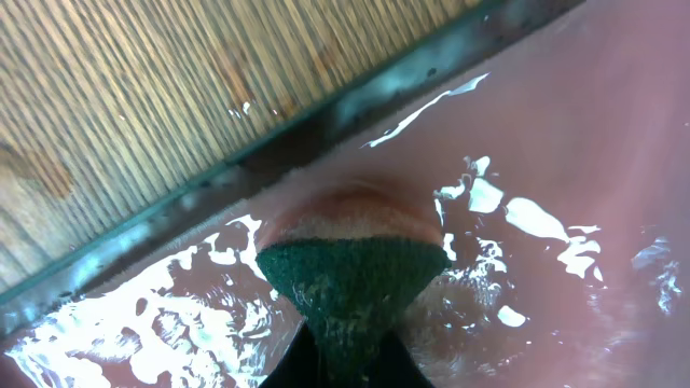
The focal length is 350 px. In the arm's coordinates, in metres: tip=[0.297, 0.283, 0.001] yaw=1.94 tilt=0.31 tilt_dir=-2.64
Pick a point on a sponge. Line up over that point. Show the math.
Sponge: pixel (350, 281)
Spot straight below the gripper: (343, 319)
Gap right in the picture ≈ 0.003 m
Gap up in the picture ≈ 0.018 m
Picture right, in the arm's axes = (cos(yaw), sin(yaw)) = (cos(1.94), sin(1.94)) = (-0.361, 0.933)
Picture up, in the arm's axes = (-sin(yaw), cos(yaw)) = (-0.933, -0.361)
Move = gap right × picture right + gap up × picture up = 0.003 × (-0.361, 0.933) + 0.018 × (-0.933, -0.361) = (-0.018, -0.004) m
Target = tip + move = (0.297, 0.283) + (-0.018, -0.004) = (0.279, 0.279) m
Length of the move = √((-0.018)² + (-0.004)²) = 0.018 m
Already lined up (within 0.02 m)? 0.018 < 0.02, so yes
